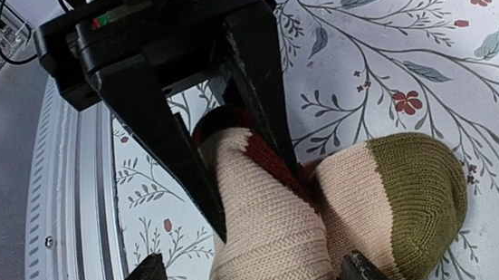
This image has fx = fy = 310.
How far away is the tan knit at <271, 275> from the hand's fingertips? 1.2 centimetres.
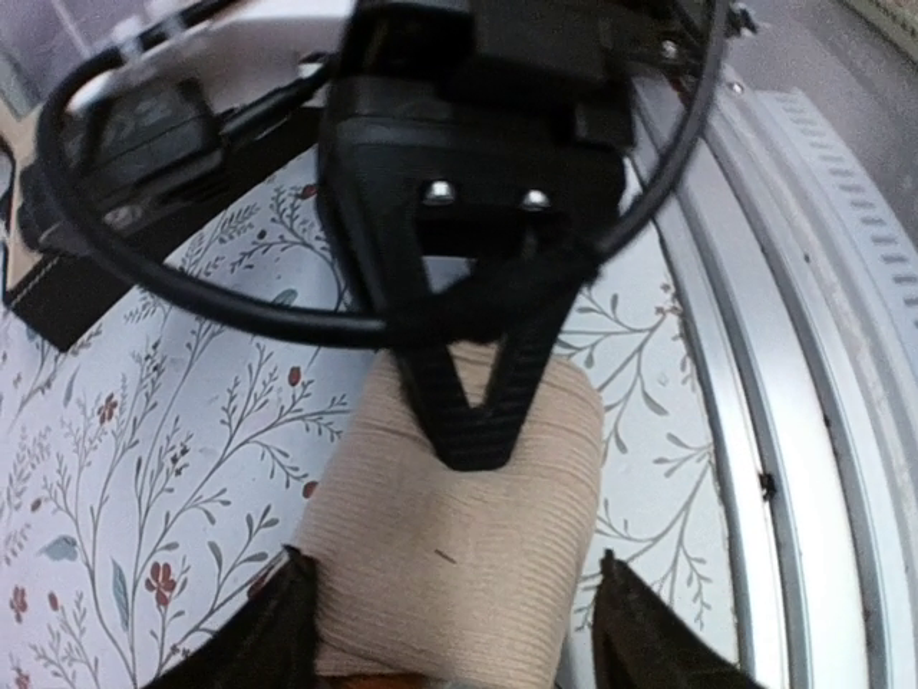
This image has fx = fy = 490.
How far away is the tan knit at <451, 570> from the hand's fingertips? 1.2 centimetres.
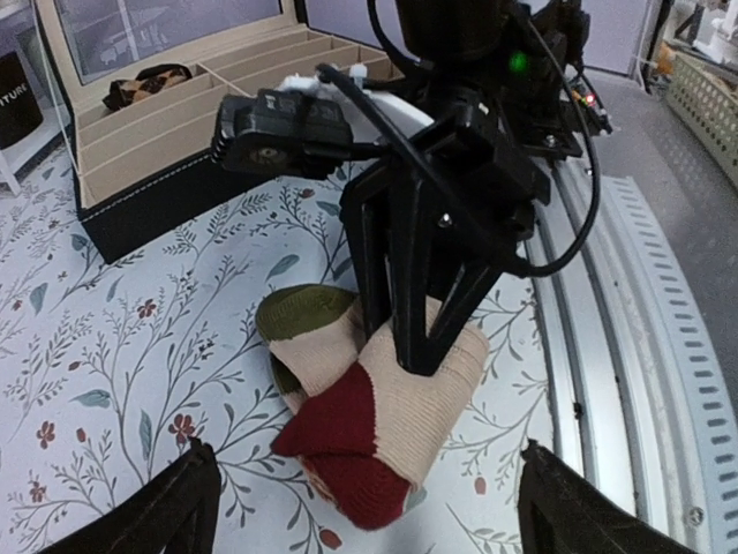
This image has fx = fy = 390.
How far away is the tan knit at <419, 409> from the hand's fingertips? 4.9 centimetres.
